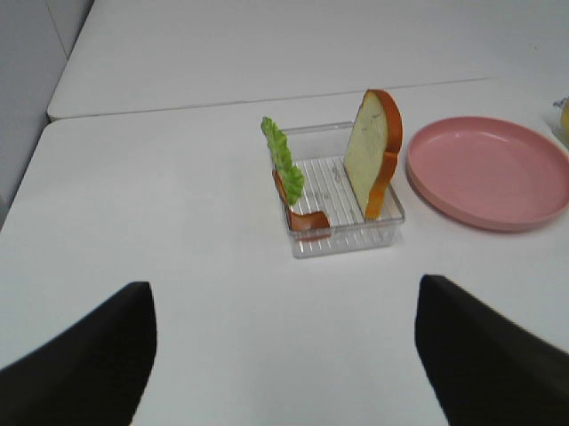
Straight-line range from the fingertips to the bread at (376, 138): 40.9 cm.
